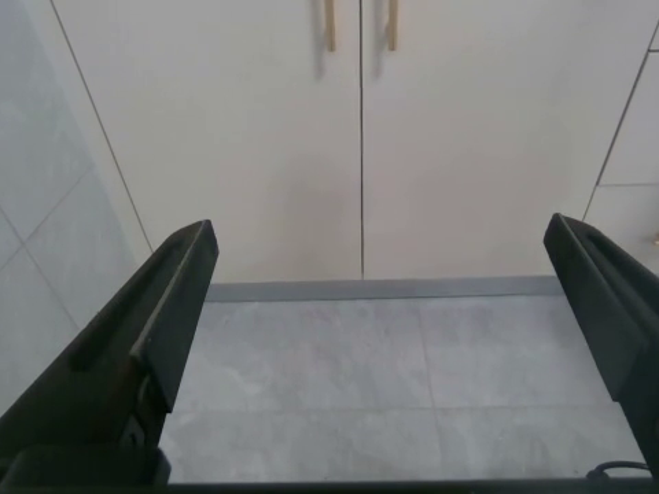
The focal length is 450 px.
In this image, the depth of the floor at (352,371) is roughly 0.894 m.
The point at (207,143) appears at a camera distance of 0.732 m.
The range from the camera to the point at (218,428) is 0.810 m.
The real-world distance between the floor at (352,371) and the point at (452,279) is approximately 0.308 m.
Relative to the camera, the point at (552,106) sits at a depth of 0.672 m.
